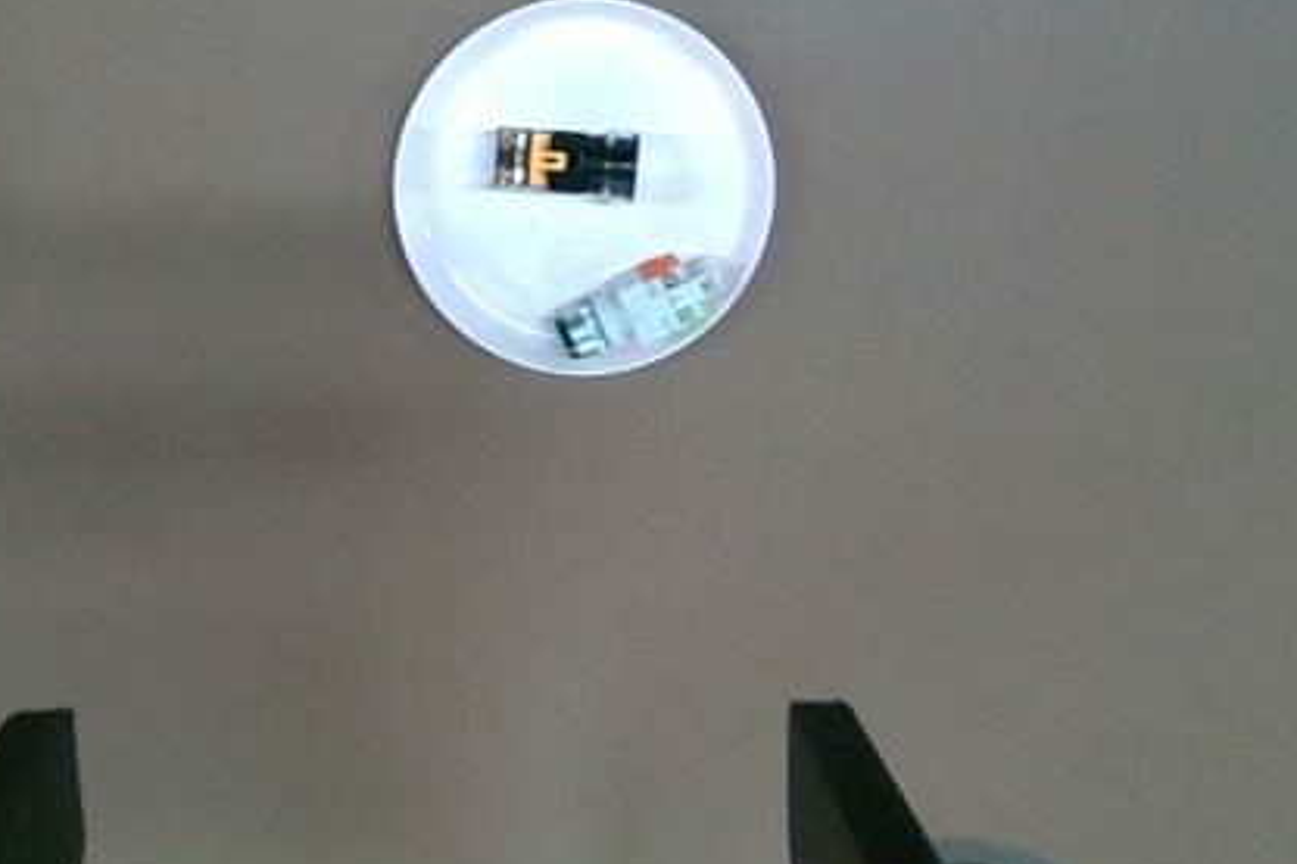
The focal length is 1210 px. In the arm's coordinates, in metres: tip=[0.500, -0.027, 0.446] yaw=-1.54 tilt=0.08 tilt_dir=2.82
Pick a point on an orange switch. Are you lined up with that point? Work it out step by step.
Orange switch: pixel (565, 160)
Where the gripper would land: (504, 241)
Error right in the image ≈ 0.030 m
Error up in the image ≈ 0.042 m
Image right, in the arm's axes = (cos(yaw), sin(yaw)) = (cos(-1.54), sin(-1.54)) = (0.031, -1.000)
Image up, in the arm's axes = (-sin(yaw), cos(yaw)) = (1.000, 0.031)
Move = error right × image right + error up × image up = 0.030 × (0.031, -1.000) + 0.042 × (1.000, 0.031) = (0.043, -0.029) m
New position = tip + move = (0.500, -0.027) + (0.043, -0.029) = (0.543, -0.056) m
Distance to move = √(0.043² + (-0.029)²) = 0.052 m
Lined up (within 0.02 m)? 0.052 ≥ 0.02, so no
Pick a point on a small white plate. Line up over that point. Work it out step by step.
Small white plate: pixel (478, 238)
Where the gripper would land: (504, 241)
Error right in the image ≈ -0.013 m
Error up in the image ≈ 0.001 m
Image right, in the arm's axes = (cos(yaw), sin(yaw)) = (cos(-1.54), sin(-1.54)) = (0.031, -1.000)
Image up, in the arm's axes = (-sin(yaw), cos(yaw)) = (1.000, 0.031)
Move = error right × image right + error up × image up = -0.013 × (0.031, -1.000) + 0.001 × (1.000, 0.031) = (0.001, 0.013) m
New position = tip + move = (0.500, -0.027) + (0.001, 0.013) = (0.501, -0.014) m
Distance to move = √(0.001² + 0.013²) = 0.013 m
Lined up already (within 0.02 m)? 0.013 < 0.02, so yes
